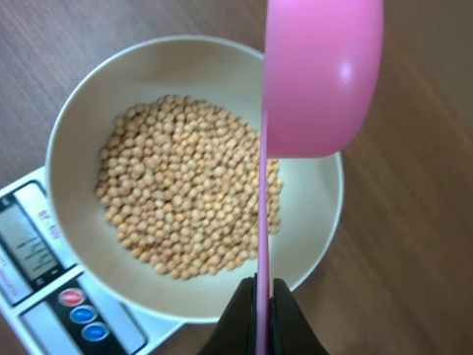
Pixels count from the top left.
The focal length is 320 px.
Q: Estimate the actual length of the display. I need it in cm. Digits only.
A: 5.0
